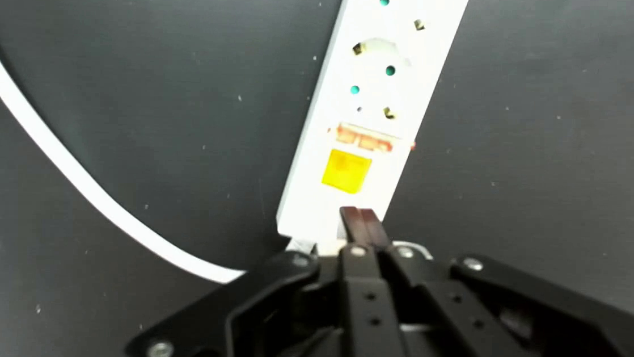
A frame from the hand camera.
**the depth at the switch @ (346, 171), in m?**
Approx. 0.200 m

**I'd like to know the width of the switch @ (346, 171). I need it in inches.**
Approx. 0.8 in

